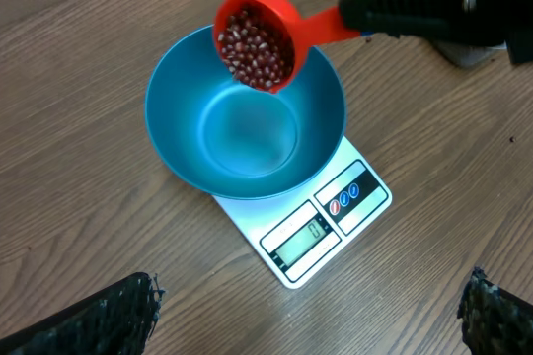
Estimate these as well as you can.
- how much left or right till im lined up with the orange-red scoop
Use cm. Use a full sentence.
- The off-center distance of the orange-red scoop from the gripper centerline is 0.4cm right.
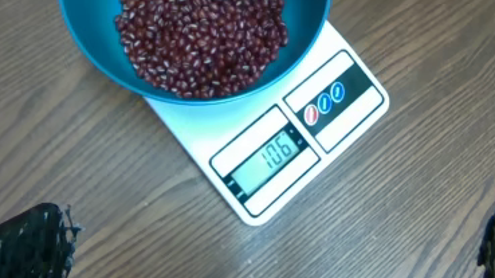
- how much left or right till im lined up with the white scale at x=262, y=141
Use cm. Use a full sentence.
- The off-center distance of the white scale from the gripper centerline is 1.4cm left.
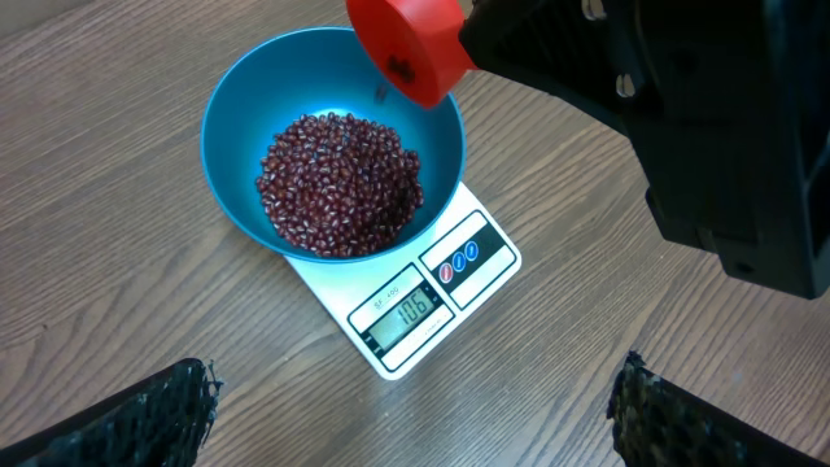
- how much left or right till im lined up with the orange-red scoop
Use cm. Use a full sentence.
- The off-center distance of the orange-red scoop from the gripper centerline is 0.3cm left.
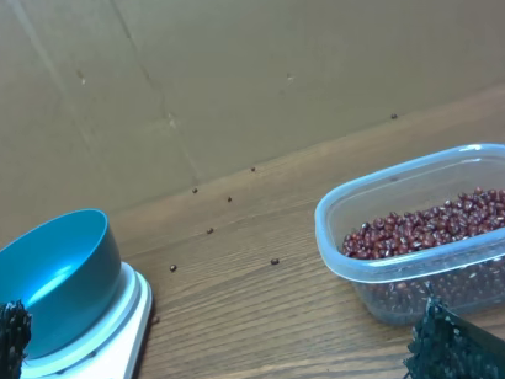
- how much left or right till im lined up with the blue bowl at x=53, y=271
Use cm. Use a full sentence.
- The off-center distance of the blue bowl from the gripper centerline is 20.0cm left.
